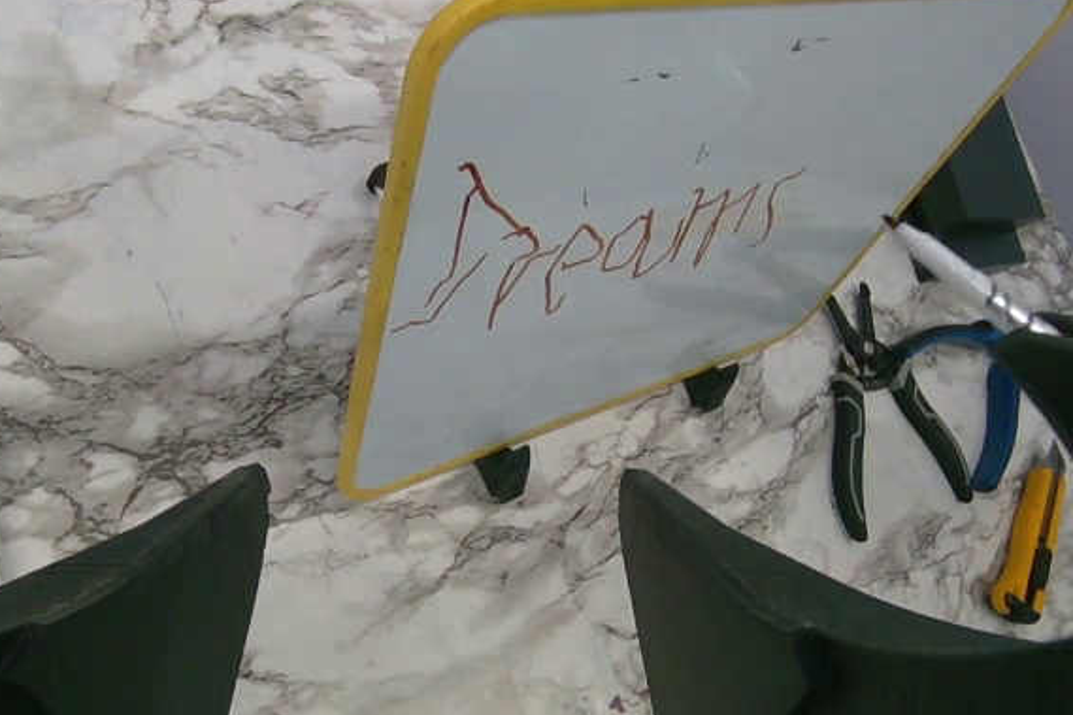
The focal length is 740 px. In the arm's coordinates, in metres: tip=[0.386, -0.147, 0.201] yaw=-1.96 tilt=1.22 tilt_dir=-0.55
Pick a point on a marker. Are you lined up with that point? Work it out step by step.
Marker: at (949, 268)
Spot straight below the gripper: (280, 561)
Gap right in the image ≈ 0.194 m
Gap up in the image ≈ 0.095 m
Image right, in the arm's axes = (cos(yaw), sin(yaw)) = (cos(-1.96), sin(-1.96)) = (-0.379, -0.925)
Image up, in the arm's axes = (-sin(yaw), cos(yaw)) = (0.925, -0.379)
Move = gap right × image right + gap up × image up = 0.194 × (-0.379, -0.925) + 0.095 × (0.925, -0.379) = (0.014, -0.215) m
New position = tip + move = (0.386, -0.147) + (0.014, -0.215) = (0.400, -0.362) m
Length of the move = √(0.014² + (-0.215)²) = 0.215 m
Lined up (within 0.02 m)? 0.215 ≥ 0.02, so no
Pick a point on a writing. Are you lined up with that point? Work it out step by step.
Writing: at (627, 255)
Spot straight below the gripper: (280, 561)
Gap right in the image ≈ 0.091 m
Gap up in the image ≈ 0.100 m
Image right, in the arm's axes = (cos(yaw), sin(yaw)) = (cos(-1.96), sin(-1.96)) = (-0.379, -0.925)
Image up, in the arm's axes = (-sin(yaw), cos(yaw)) = (0.925, -0.379)
Move = gap right × image right + gap up × image up = 0.091 × (-0.379, -0.925) + 0.100 × (0.925, -0.379) = (0.058, -0.122) m
New position = tip + move = (0.386, -0.147) + (0.058, -0.122) = (0.444, -0.269) m
Length of the move = √(0.058² + (-0.122)²) = 0.135 m
Lined up (within 0.02 m)? 0.135 ≥ 0.02, so no
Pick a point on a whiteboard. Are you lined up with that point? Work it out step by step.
Whiteboard: at (643, 170)
Spot straight below the gripper: (280, 561)
Gap right in the image ≈ 0.073 m
Gap up in the image ≈ 0.109 m
Image right, in the arm's axes = (cos(yaw), sin(yaw)) = (cos(-1.96), sin(-1.96)) = (-0.379, -0.925)
Image up, in the arm's axes = (-sin(yaw), cos(yaw)) = (0.925, -0.379)
Move = gap right × image right + gap up × image up = 0.073 × (-0.379, -0.925) + 0.109 × (0.925, -0.379) = (0.073, -0.109) m
New position = tip + move = (0.386, -0.147) + (0.073, -0.109) = (0.459, -0.256) m
Length of the move = √(0.073² + (-0.109)²) = 0.131 m
Lined up (within 0.02 m)? 0.131 ≥ 0.02, so no
